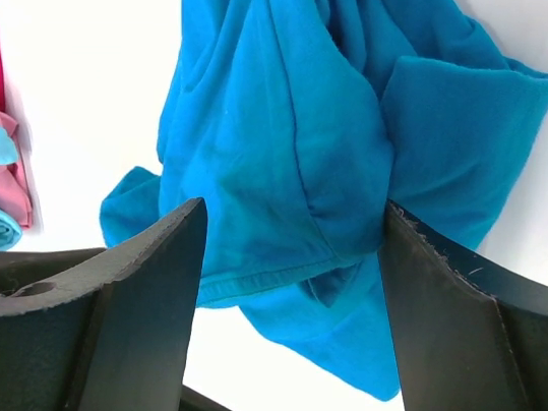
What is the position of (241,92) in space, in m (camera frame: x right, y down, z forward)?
(-0.013, -0.044, 0.158)

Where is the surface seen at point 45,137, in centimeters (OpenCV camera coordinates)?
(-25.0, -7.4, 44.3)

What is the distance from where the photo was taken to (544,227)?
0.160m

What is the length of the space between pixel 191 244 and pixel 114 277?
0.046 metres

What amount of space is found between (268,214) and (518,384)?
0.343ft

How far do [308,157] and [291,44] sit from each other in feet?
0.135

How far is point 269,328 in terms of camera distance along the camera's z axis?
190mm

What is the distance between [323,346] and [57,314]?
0.146 metres

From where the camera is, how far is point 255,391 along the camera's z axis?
26.5cm

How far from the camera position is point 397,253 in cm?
12.7

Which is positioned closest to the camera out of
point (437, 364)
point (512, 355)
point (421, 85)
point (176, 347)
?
point (512, 355)

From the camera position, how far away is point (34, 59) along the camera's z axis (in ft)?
1.477

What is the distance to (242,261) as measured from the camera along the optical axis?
6.33 inches

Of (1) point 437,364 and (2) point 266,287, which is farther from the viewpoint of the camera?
(2) point 266,287

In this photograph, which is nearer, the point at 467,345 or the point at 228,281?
the point at 467,345

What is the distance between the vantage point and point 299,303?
172mm

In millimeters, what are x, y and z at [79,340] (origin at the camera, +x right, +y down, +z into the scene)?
(-36, 25, 74)

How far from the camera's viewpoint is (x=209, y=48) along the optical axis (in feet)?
0.612

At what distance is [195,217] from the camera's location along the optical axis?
0.447 ft

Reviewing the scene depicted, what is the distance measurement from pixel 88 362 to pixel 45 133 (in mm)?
439

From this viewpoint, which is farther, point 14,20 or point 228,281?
point 14,20

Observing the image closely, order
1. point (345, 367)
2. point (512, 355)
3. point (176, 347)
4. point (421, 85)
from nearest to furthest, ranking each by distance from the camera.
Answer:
point (512, 355) < point (176, 347) < point (421, 85) < point (345, 367)

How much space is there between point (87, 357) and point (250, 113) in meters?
0.107
